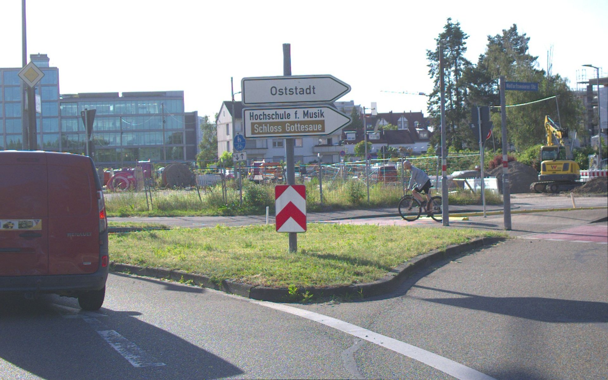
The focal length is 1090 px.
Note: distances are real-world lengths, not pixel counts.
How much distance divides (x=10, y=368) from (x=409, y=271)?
23.9 ft

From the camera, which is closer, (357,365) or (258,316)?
(357,365)

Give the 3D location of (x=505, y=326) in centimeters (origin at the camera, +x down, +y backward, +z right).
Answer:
(132, -1029, 193)

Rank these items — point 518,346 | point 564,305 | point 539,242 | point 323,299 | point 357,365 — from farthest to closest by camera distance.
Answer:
1. point 539,242
2. point 323,299
3. point 564,305
4. point 518,346
5. point 357,365

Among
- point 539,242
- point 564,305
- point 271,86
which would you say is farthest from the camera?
point 539,242

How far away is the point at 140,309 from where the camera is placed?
11828mm

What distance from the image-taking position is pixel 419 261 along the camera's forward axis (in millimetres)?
15644

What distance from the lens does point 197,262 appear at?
54.0 ft

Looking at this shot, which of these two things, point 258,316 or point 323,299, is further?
point 323,299

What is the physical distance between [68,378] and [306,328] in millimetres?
3014

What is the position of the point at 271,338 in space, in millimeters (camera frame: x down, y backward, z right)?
(1350, -9704, -275)

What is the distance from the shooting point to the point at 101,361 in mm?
8585

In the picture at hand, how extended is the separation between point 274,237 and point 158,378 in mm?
13323

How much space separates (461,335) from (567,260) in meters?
7.79

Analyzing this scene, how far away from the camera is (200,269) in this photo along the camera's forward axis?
15.6 m

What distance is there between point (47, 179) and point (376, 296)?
421 cm

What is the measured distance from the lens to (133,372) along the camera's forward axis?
8.08 metres

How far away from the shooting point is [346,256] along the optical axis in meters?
15.9

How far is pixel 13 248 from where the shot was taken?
427 inches

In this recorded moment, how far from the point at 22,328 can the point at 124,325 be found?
3.19 feet

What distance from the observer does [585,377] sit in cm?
774

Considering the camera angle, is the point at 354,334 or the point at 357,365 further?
the point at 354,334

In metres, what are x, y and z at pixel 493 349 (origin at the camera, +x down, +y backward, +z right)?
(1.33, -8.91, 1.58)
